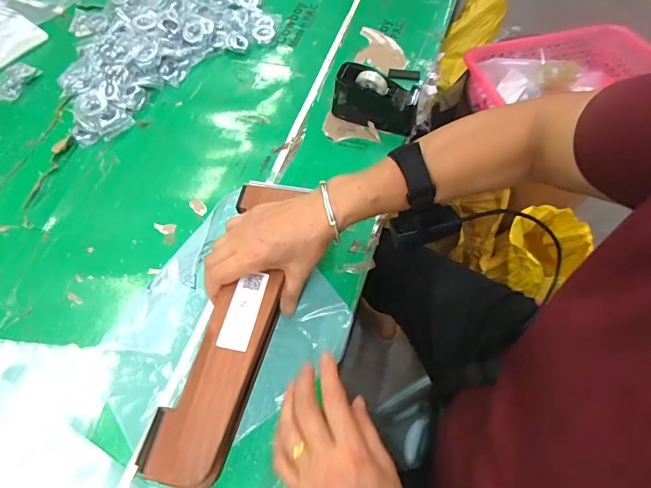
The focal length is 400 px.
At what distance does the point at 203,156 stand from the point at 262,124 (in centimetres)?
9.2

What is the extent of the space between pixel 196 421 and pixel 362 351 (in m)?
0.71

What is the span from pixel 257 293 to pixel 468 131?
9.89 inches

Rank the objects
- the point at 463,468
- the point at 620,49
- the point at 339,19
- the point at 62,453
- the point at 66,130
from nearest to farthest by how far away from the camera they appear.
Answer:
the point at 463,468 → the point at 62,453 → the point at 66,130 → the point at 339,19 → the point at 620,49

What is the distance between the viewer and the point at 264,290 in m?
0.41

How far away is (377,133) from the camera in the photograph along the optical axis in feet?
1.81

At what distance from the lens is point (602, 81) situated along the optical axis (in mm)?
814

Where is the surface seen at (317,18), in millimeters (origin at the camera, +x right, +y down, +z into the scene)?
(-12, -360, 645)

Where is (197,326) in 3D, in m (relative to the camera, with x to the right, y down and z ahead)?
(-0.140, 0.091, 0.450)

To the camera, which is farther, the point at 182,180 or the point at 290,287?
the point at 182,180

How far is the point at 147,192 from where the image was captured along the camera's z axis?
1.724 feet

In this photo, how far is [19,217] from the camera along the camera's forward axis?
20.30 inches

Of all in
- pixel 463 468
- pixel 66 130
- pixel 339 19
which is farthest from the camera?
pixel 339 19

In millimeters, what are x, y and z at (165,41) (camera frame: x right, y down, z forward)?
(-232, -294, 599)

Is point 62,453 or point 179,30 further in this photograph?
point 179,30

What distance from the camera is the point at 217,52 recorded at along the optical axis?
0.62 m

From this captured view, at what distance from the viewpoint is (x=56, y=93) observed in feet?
1.93

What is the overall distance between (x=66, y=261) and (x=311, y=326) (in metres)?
0.30

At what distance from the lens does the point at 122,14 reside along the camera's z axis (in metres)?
0.63

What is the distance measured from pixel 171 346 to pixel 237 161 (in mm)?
245

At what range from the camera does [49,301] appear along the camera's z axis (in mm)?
468

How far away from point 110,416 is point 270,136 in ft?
1.24

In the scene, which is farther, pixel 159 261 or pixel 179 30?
pixel 179 30
